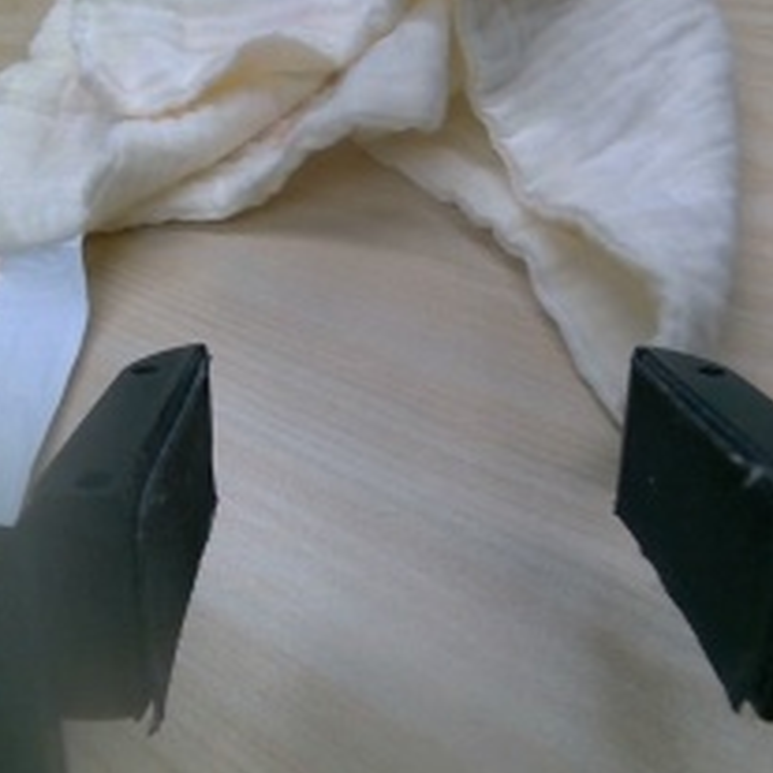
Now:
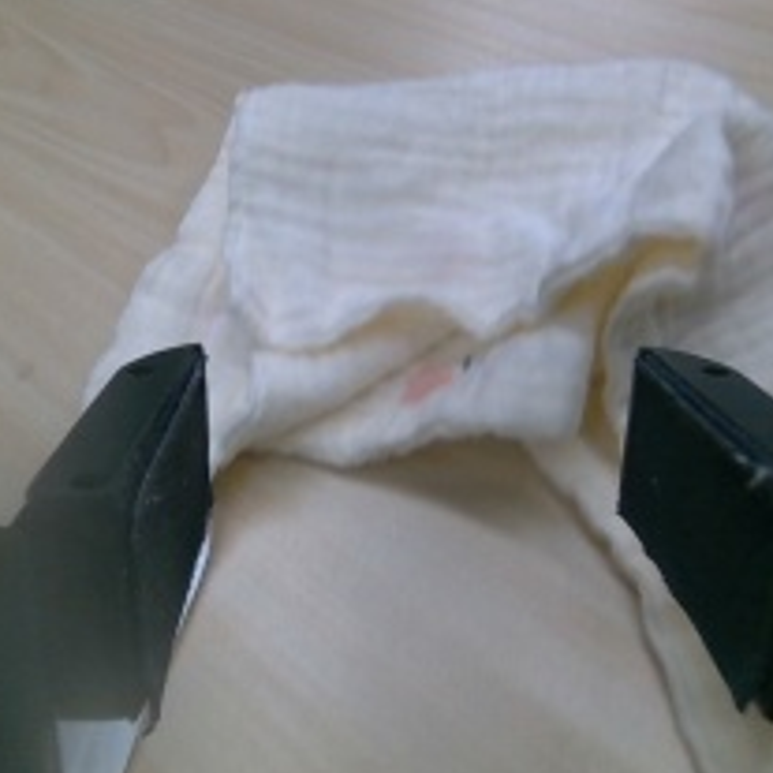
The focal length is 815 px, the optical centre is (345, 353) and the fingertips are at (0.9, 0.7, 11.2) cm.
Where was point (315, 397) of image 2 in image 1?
[180, 151]
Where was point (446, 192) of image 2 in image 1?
out of view
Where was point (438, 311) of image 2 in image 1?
[293, 44]
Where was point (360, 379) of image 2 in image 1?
[227, 135]
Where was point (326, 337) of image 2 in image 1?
[186, 95]
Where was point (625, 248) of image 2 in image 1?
out of view
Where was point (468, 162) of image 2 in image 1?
out of view
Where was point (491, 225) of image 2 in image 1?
out of view
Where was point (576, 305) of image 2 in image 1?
out of view
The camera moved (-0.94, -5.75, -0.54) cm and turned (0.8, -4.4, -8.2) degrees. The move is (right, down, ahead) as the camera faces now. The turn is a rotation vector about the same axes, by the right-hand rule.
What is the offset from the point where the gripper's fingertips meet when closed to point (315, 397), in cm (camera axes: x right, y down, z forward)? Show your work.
Same point in image 1: (180, 151)
Lens distortion: small
With the camera's turn undone = (180, 151) rotated by (-0.8, 4.4, 8.2) degrees = (274, 148)
Shift in y = 148 - 397 = -249 px
Pixels from centre = 148 - 353 = -205 px
Depth = (focal length × move down - pixels from centre × move ahead) / shift = (815 × (-5.75) - (-205) × (-0.54)) / (-249) = (-4686.25 - 110.7) / (-249) = -4796.95 / (-249) = 19.3 cm
Right of the camera = (x - centre x) × depth / focal length = (315 - 345) × 19.3 / 815 = -0.7 cm
Down from the camera = (y - centre y) × depth / focal length = (397 - 353) × 19.3 / 815 = 1.0 cm
Offset = (right, down, depth) - fingertips = (-0.7, 1.0, 19.3) - (0.9, 0.7, 11.2) = (-1.6, 0.3, 8.1) cm
Between the fingers? no
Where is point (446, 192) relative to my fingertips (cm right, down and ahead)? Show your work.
Same point in image 1: out of view, so can't triangulate
Depth by eye ≈ 21.7 cm
Right of the camera = (x - centre x) × depth / focal length = (446 - 345) × 21.7 / 815 = 2.7 cm
Down from the camera = (y - centre y) × depth / focal length = (192 - 353) × 21.7 / 815 = -4.3 cm
Offset = (right, down, depth) - fingertips = (2.7, -4.3, 21.7) - (0.9, 0.7, 11.2) = (1.8, -5.0, 10.5) cm
Between the fingers? no
